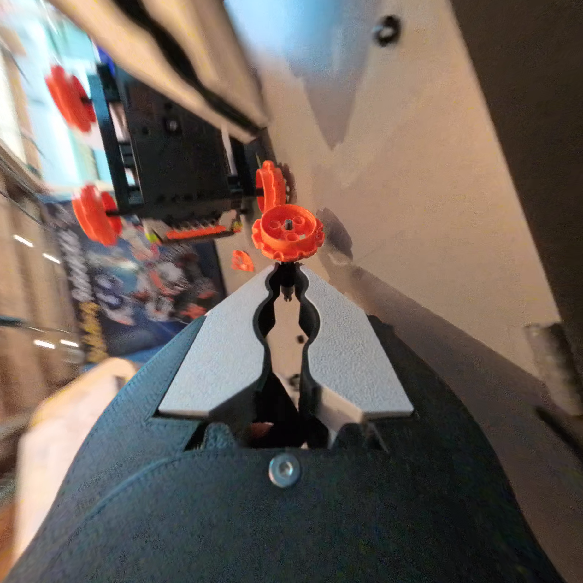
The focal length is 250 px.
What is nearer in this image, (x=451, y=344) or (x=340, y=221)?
(x=451, y=344)

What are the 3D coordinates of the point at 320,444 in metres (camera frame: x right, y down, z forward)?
(0.016, 0.083, 0.136)

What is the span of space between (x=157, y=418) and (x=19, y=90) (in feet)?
24.83

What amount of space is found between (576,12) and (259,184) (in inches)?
6.62

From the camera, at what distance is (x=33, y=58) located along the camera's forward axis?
14.806 ft

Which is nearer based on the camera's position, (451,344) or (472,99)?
(472,99)

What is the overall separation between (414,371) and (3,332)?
5.72m

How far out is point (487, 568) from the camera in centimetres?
3.8

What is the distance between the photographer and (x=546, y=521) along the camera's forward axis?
3.32 inches

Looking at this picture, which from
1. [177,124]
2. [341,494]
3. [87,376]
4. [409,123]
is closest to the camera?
[341,494]

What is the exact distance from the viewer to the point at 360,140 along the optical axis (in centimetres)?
11.8

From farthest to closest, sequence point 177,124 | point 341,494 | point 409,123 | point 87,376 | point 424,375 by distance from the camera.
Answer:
point 87,376 → point 177,124 → point 409,123 → point 424,375 → point 341,494

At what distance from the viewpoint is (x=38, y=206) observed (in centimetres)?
491.1

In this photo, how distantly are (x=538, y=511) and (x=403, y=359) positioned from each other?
7.3cm

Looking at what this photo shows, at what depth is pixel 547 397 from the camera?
7.7cm

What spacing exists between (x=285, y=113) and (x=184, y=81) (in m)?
0.08

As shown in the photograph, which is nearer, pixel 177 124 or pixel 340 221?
pixel 340 221

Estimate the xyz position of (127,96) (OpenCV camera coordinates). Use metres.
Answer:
(-0.107, -0.128, 0.166)

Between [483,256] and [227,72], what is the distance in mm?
114

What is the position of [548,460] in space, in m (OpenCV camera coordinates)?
(0.080, 0.053, 0.080)

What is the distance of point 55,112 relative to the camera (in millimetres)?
4865

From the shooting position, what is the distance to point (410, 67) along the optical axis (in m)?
0.09

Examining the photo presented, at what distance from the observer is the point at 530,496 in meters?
0.09
